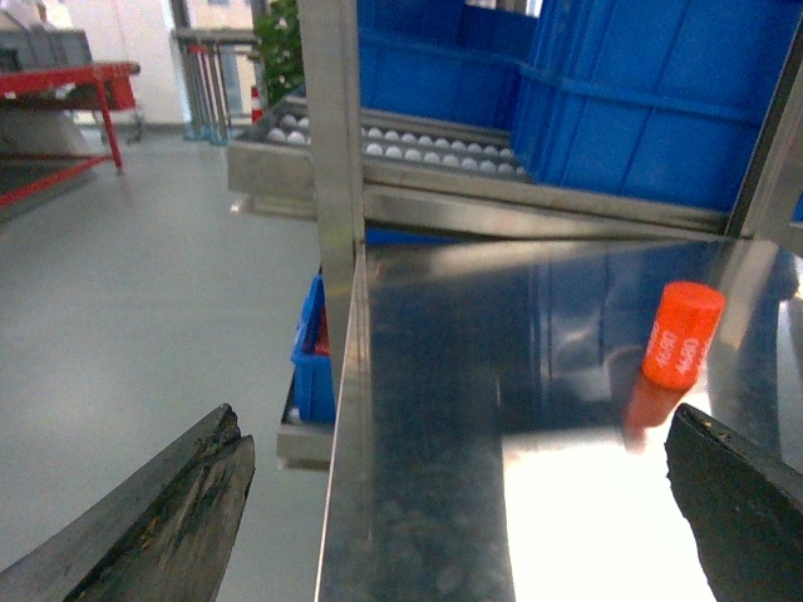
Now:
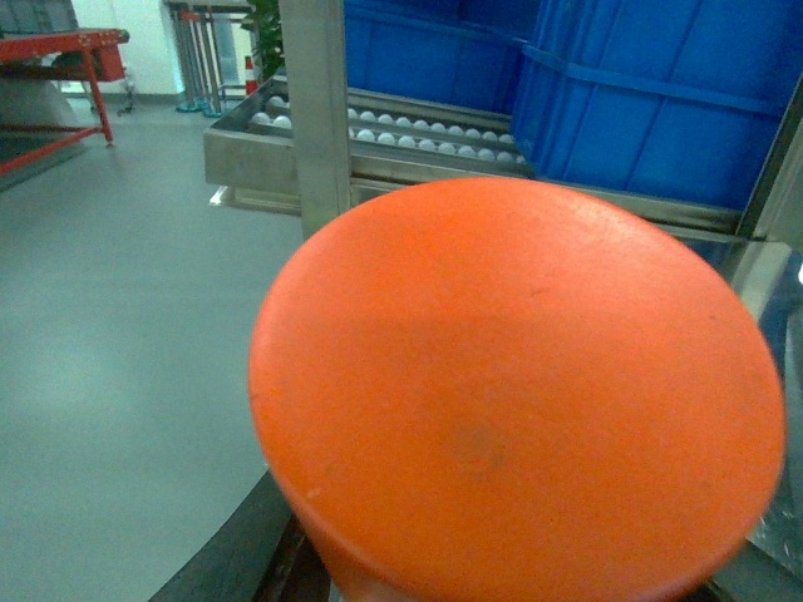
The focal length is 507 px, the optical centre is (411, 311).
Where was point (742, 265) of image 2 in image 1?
[731, 262]
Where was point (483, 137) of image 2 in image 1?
[485, 151]
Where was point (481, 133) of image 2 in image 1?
[482, 148]
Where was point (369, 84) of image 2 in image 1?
[376, 105]
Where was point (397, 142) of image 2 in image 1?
[403, 156]
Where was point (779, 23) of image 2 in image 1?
[755, 39]
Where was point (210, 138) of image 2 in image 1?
[233, 150]
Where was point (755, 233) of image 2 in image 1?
[743, 232]
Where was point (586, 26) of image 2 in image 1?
[578, 44]
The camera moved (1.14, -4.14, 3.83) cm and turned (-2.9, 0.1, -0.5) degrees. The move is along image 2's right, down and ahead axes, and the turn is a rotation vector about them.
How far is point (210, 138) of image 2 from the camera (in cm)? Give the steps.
Match in image 1: (233, 150)
Lens distortion: small
With the camera's turn undone = (233, 150) rotated by (2.9, -0.1, 0.5) degrees = (230, 120)
Parallax in x = 230 - 210 = 20 px
Pixels from centre = 230 - 411 = -181 px
Depth = (focal length * move right - pixels from centre * move ahead) / parallax = (507 * 1.14 - (-181) * 3.83) / 20 = (577.98 - (-693.23)) / 20 = 1271.21 / 20 = 63.6 cm
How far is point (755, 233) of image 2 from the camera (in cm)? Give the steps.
Match in image 1: (743, 232)
Lens distortion: small
With the camera's turn undone = (743, 232) rotated by (2.9, -0.1, 0.5) degrees = (746, 209)
Parallax in y = 209 - 233 = -24 px
Pixels from centre = 209 - 311 = -102 px
Depth = (focal length * move down - pixels from centre * move ahead) / parallax = (507 * (-4.14) - (-102) * 3.83) / (-24) = (-2098.98 - (-390.66)) / (-24) = -1708.32 / (-24) = 71.2 cm
